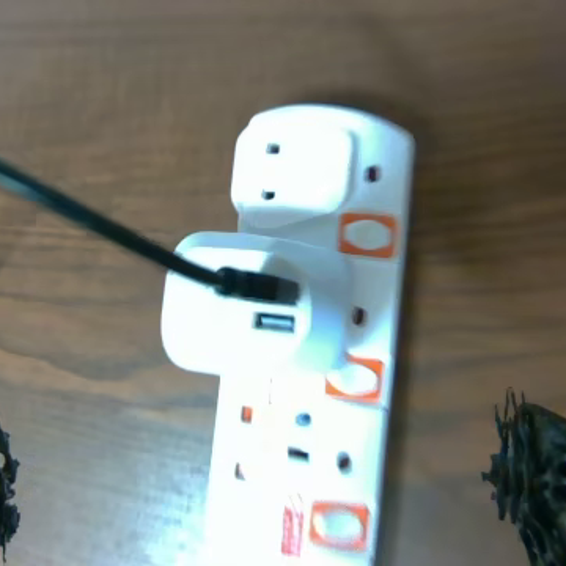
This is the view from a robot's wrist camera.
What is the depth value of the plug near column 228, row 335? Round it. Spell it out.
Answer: Eighteen centimetres
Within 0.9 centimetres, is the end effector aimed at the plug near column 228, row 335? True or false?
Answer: False
